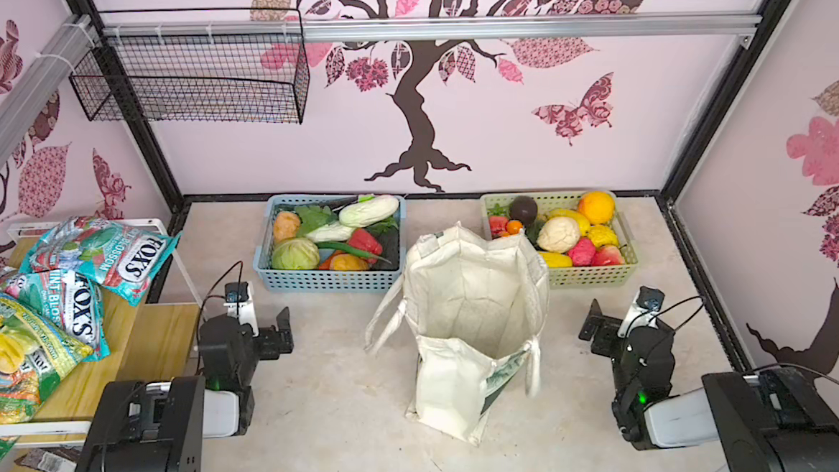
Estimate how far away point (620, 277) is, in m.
1.04
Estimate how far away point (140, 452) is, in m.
0.47
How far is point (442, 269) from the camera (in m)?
0.93
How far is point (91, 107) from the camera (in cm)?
87.1
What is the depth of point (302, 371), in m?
0.96
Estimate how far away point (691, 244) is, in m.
1.21
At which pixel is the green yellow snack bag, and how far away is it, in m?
(11, 352), 0.550 m
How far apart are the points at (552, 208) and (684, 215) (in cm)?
35.8
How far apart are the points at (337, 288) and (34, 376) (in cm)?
55.8
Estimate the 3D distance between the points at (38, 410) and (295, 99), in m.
0.55
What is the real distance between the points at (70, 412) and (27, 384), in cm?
5.2
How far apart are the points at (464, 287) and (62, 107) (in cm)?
76.0
